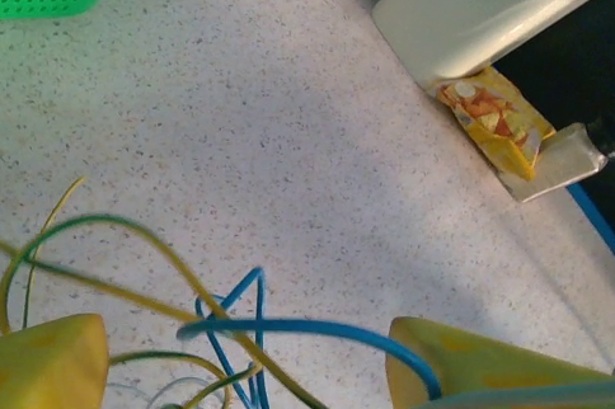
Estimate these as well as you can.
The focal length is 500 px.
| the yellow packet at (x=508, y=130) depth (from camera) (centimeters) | 48.1 |
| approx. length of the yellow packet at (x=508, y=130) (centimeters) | 10.5 |
